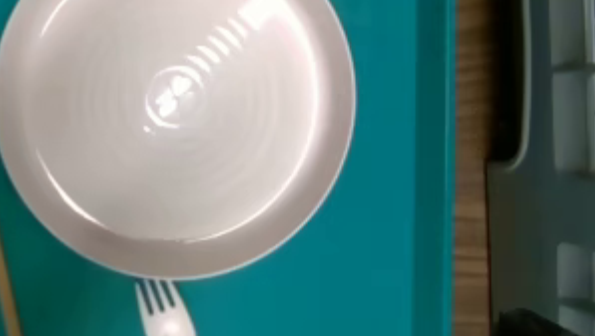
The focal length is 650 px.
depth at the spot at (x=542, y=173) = 361 mm
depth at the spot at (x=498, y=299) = 407 mm
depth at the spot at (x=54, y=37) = 316 mm
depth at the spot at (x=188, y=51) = 339 mm
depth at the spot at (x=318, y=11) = 344 mm
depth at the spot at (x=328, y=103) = 359 mm
